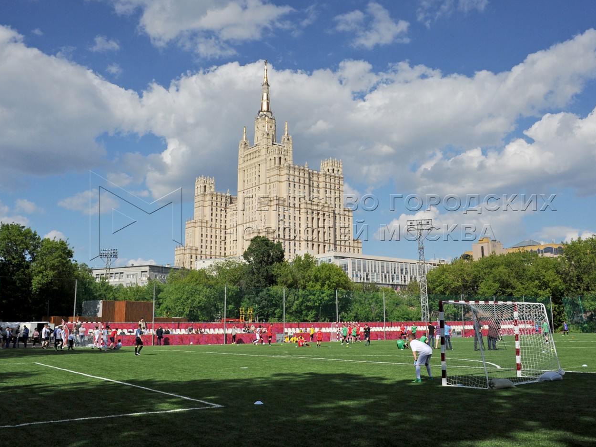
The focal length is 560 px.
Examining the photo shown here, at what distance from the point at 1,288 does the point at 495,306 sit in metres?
67.7

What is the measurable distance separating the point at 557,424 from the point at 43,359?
24648 millimetres

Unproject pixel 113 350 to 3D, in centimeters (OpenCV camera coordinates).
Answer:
(-1189, 818, 3662)

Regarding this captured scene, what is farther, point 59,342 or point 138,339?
point 59,342

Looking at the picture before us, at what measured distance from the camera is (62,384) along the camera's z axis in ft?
51.9

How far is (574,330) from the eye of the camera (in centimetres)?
6318

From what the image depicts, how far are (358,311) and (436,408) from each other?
47720 mm

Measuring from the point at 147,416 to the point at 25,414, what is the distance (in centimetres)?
252

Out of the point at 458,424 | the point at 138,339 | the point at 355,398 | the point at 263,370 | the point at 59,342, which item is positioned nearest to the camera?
the point at 458,424

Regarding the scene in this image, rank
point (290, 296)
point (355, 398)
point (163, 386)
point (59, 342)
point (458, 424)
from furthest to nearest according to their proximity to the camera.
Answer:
point (290, 296), point (59, 342), point (163, 386), point (355, 398), point (458, 424)

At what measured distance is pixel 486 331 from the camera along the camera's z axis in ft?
107

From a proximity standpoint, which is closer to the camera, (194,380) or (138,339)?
(194,380)

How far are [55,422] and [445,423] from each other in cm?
668

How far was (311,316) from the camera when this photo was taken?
5506 cm

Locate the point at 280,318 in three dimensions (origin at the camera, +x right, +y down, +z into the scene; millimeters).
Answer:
(-1668, 9151, 53922)

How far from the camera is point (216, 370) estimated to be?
19.9 meters

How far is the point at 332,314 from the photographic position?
55871mm

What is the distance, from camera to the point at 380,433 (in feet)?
27.9

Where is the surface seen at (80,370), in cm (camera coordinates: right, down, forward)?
(-782, 530, 2046)

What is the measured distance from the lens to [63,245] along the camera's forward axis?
239ft

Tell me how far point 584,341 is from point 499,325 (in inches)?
901

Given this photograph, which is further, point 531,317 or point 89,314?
point 89,314

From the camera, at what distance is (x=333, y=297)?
2214 inches
